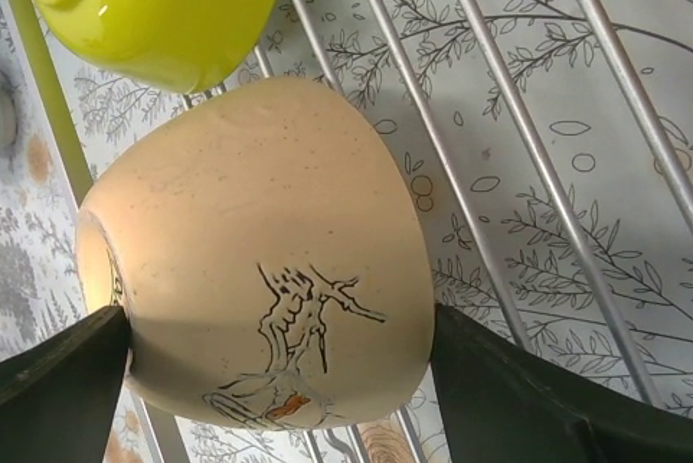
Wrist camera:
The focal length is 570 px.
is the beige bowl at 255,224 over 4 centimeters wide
Yes.
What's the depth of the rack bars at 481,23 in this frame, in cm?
Somewhere near 13.8 centimeters.
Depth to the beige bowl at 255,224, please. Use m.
Roughly 0.133 meters from the viewpoint.
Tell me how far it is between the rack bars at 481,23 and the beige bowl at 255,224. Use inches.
That's roughly 2.9 inches.
